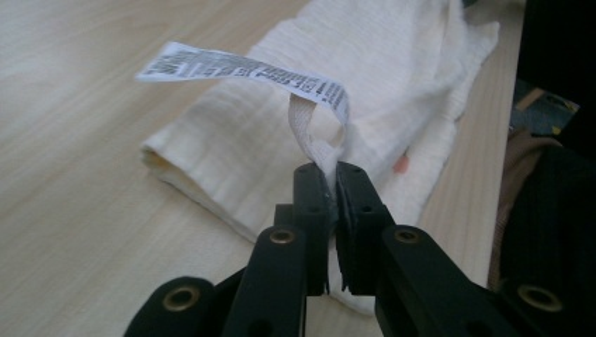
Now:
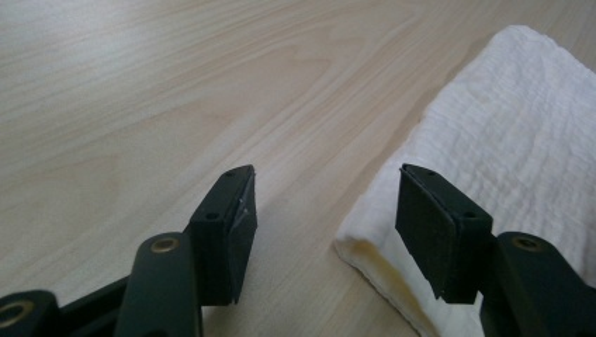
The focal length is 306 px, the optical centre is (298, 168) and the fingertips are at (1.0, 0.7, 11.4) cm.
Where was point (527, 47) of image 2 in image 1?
out of view
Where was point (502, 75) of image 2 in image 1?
[332, 8]
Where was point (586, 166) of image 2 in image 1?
[414, 72]
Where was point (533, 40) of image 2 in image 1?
out of view
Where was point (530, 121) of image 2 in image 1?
[357, 42]
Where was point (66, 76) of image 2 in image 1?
out of view
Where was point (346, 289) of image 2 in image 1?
[161, 202]
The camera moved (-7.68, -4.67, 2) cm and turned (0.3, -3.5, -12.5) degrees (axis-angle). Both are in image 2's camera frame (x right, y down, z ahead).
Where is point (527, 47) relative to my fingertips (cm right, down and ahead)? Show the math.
Same point in image 1: out of view, so can't triangulate
Estimated depth ≈ 24.2 cm
Right of the camera ≈ 18.4 cm
Down from the camera ≈ -9.8 cm
From the fingertips = (right, down, depth) - fingertips = (18.4, -9.8, 24.2) - (1.0, 0.7, 11.4) = (17.4, -10.5, 12.8) cm
Between the fingers? no
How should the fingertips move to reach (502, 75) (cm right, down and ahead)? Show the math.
Same point in image 1: (332, 8)
Lens distortion: small
With the camera's turn undone = (332, 8) rotated by (-0.3, 3.5, 12.5) degrees = (385, 21)
Parallax in x = 385 - 502 = -117 px
Pixels from centre = 385 - 298 = 87 px
Depth = (focal length * move right - pixels from centre * move ahead) / parallax = (306 * (-7.68) - 87 * 2) / (-117) = (-2350.08 - 174) / (-117) = -2524.08 / (-117) = 21.6 cm
Right of the camera ≈ 14.6 cm
Down from the camera ≈ -6.7 cm
From the fingertips = (right, down, depth) - fingertips = (14.6, -6.7, 21.6) - (1.0, 0.7, 11.4) = (13.6, -7.4, 10.2) cm
Between the fingers? no
